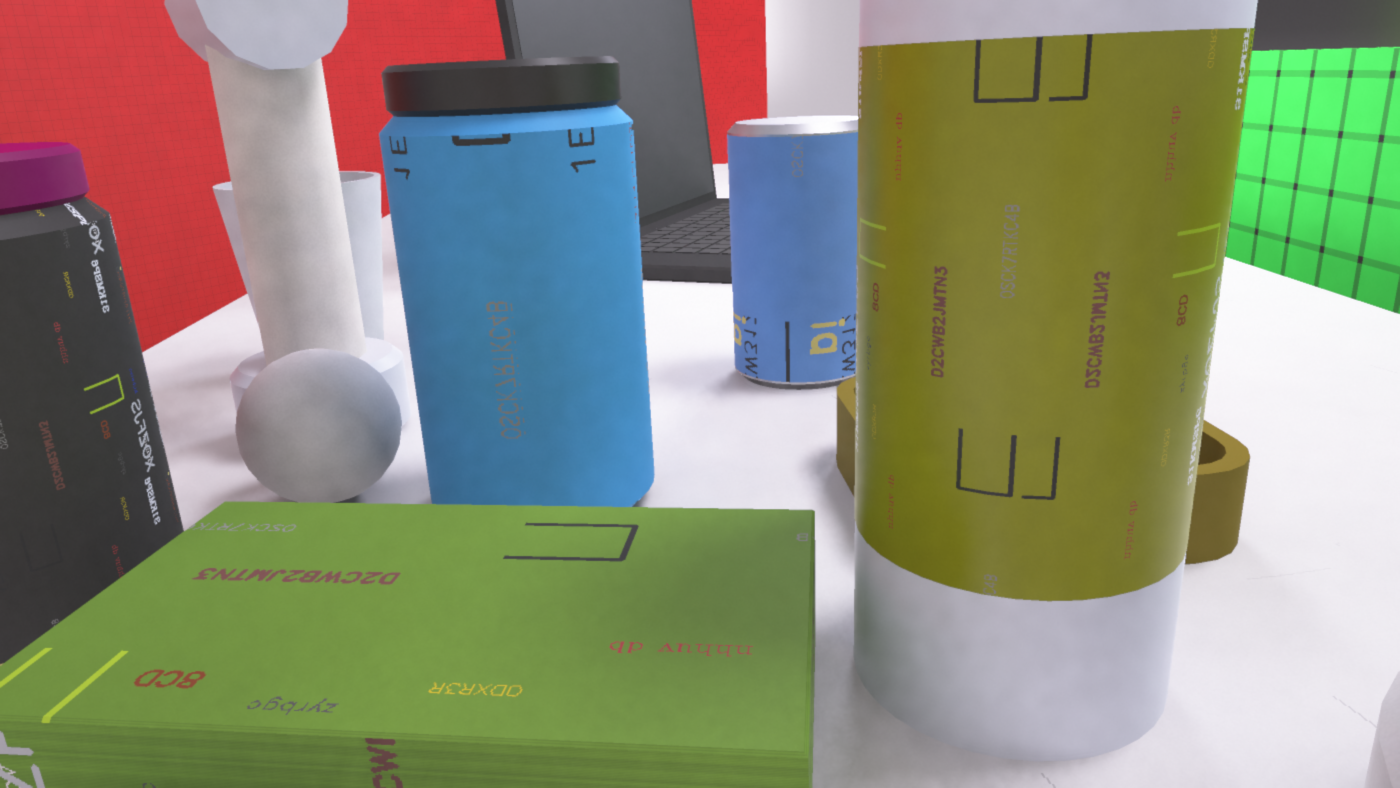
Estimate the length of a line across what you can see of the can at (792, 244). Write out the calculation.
Real size ≈ 12.3 cm
Edge pixels: (792, 117), (792, 389)
Apparent size = 389 - 117 = 272 px
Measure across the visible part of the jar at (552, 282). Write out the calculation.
Real size ≈ 7.7 cm
Edge pixels: (401, 292), (642, 277)
Apparent size = √((642 - 401)² + (292 - 277)²) = 241 px
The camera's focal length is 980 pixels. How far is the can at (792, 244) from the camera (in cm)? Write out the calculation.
Depth = focal length × real size / apparent size = 980 × 12.3 / 272 = 44.3 cm
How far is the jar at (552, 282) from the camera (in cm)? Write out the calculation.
Depth = focal length × real size / apparent size = 980 × 7.7 / 241 = 31.3 cm
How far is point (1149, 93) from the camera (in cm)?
17.0
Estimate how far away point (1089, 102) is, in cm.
17.0
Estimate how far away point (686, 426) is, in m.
0.423
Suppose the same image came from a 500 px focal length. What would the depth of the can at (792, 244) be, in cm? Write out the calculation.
Depth = focal length × real size / apparent size = 500 × 12.3 / 272 = 22.6 cm
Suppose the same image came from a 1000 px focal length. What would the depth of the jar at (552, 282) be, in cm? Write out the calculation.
Depth = focal length × real size / apparent size = 1000 × 7.7 / 241 = 32.0 cm
